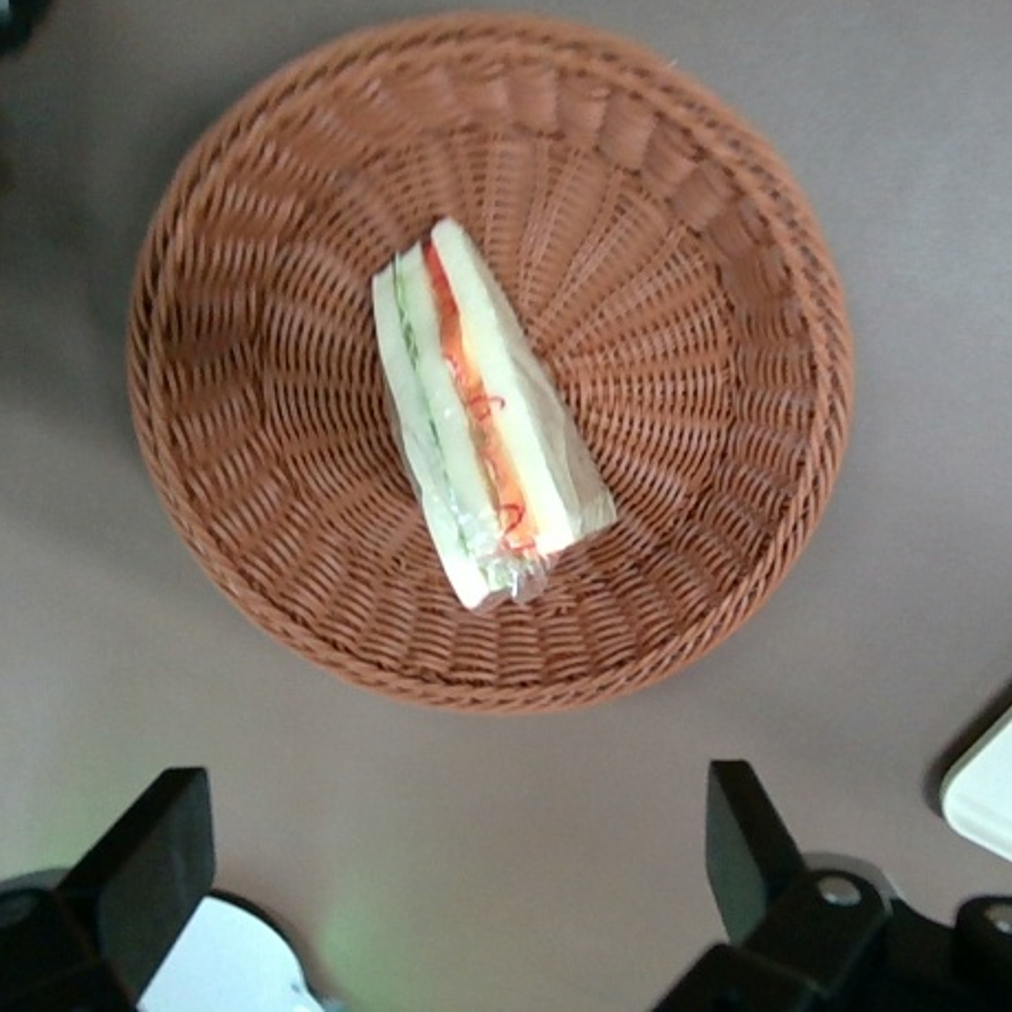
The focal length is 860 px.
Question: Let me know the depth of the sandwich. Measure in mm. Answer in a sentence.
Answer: The sandwich sits about 308 millimeters away.

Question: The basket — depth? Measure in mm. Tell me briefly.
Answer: Somewhere near 360 millimeters.

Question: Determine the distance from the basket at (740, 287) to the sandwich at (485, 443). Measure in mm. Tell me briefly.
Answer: Close to 134 millimeters.

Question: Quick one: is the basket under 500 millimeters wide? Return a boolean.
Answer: True

